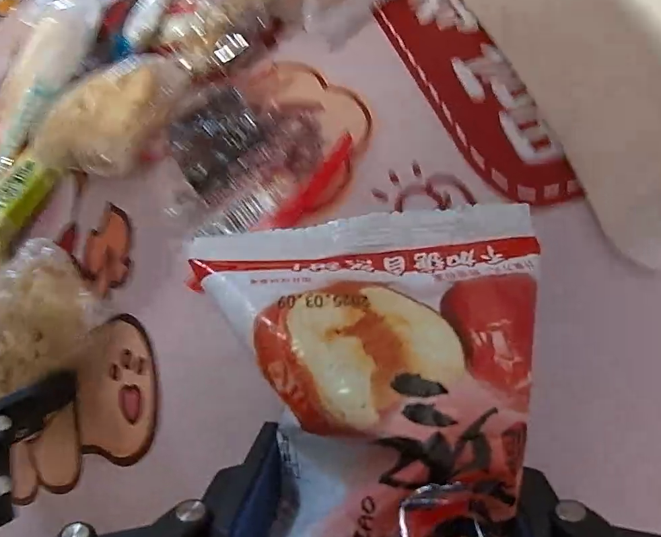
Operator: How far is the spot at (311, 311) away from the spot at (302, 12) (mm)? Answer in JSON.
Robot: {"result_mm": 181}
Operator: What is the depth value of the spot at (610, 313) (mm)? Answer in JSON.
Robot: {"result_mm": 126}
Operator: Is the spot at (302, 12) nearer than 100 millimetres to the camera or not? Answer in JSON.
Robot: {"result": false}
